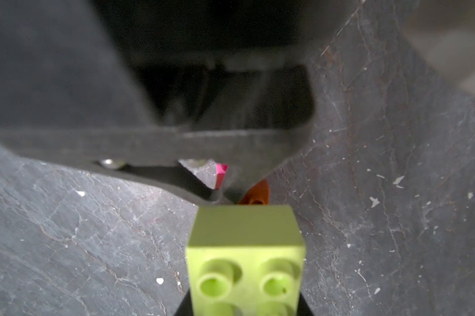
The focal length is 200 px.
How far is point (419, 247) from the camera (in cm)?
19.4
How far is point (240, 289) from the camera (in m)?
0.064
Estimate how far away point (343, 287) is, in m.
0.207
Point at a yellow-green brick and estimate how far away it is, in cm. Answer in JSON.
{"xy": [244, 255], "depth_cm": 6.0}
